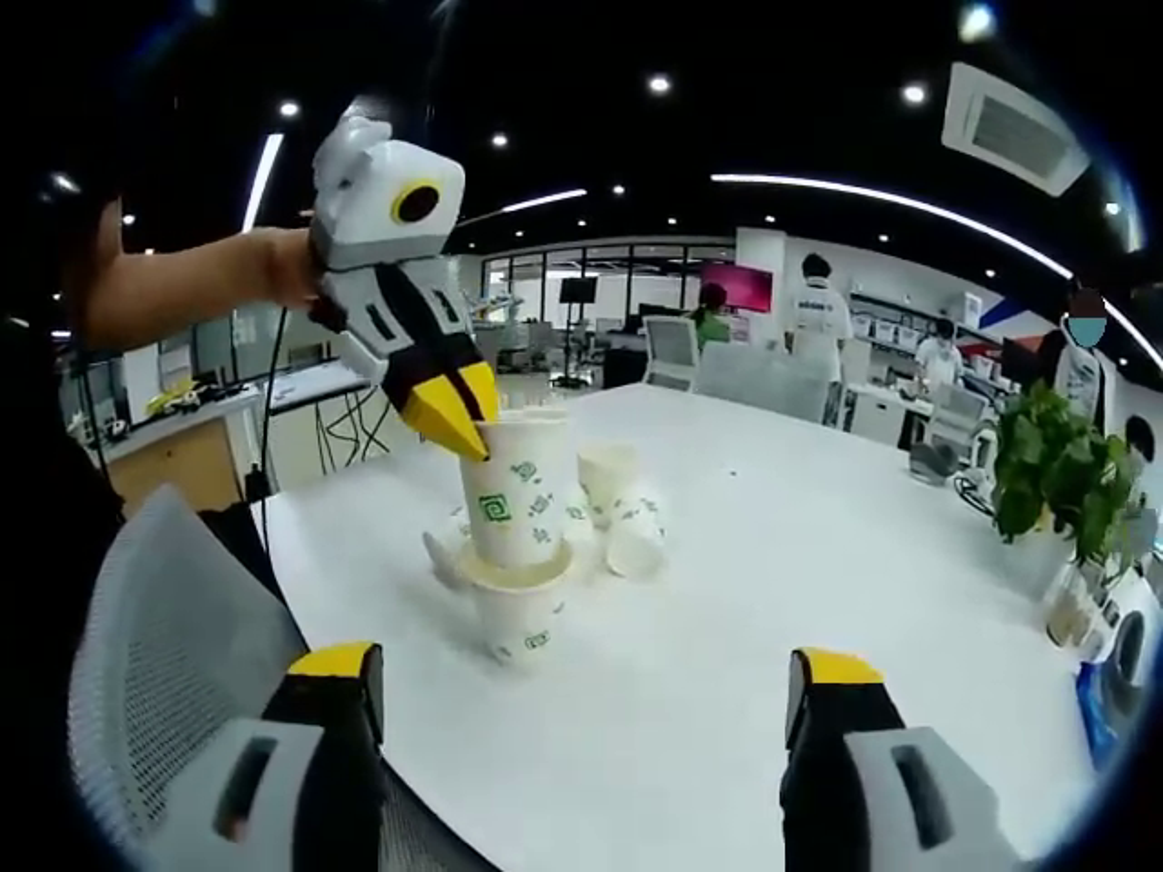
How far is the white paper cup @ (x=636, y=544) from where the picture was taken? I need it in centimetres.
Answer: 34.0 cm
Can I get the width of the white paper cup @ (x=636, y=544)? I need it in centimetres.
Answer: 5.0 cm
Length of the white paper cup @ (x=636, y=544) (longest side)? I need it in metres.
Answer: 0.084 m
